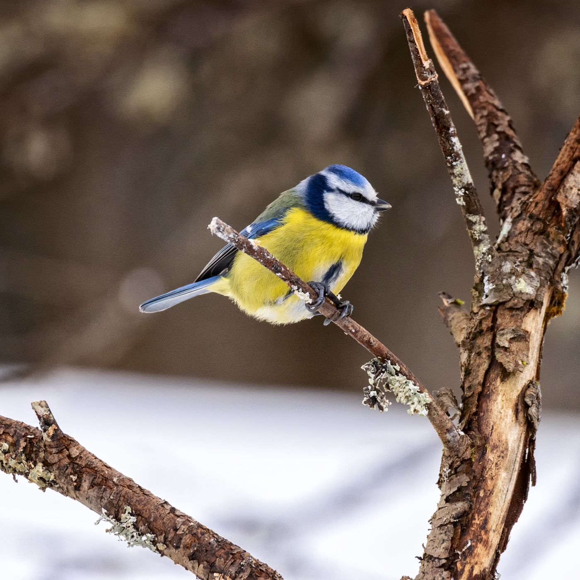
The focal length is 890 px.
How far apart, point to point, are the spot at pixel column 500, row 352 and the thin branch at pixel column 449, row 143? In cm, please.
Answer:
8.6 cm
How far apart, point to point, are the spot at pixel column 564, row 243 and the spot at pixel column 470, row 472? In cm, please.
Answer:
11.3 cm
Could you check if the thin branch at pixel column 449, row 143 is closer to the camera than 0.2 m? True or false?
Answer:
False
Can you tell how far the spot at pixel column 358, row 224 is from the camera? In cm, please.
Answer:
40.7 cm
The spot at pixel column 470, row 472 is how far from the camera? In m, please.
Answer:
0.329 m
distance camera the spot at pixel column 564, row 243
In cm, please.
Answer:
38.1 cm
